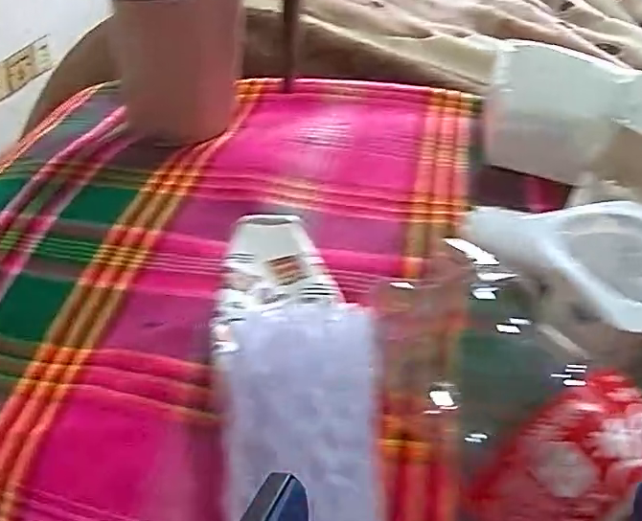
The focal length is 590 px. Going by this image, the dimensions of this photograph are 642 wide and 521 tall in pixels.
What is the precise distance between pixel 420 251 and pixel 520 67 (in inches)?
5.11

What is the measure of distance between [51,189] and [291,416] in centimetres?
23.6

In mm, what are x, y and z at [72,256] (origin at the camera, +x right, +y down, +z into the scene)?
(-121, -5, 267)

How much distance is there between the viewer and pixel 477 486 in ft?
0.459

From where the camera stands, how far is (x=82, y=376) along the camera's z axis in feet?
0.696

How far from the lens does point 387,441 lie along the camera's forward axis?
191mm

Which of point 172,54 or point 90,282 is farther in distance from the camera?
point 172,54

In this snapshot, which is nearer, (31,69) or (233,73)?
(233,73)

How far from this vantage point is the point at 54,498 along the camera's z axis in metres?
0.172

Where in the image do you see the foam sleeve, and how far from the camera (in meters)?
(313,404), 0.142 meters

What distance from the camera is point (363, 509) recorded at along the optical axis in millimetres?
128

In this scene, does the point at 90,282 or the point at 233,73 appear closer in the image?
the point at 90,282

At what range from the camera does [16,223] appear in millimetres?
285

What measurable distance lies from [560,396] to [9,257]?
0.257 m

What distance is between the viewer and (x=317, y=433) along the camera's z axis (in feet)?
0.453

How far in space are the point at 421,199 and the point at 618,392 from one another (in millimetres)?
183

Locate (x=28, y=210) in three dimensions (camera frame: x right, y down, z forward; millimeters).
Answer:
(-162, -31, 294)

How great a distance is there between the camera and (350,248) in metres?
0.272
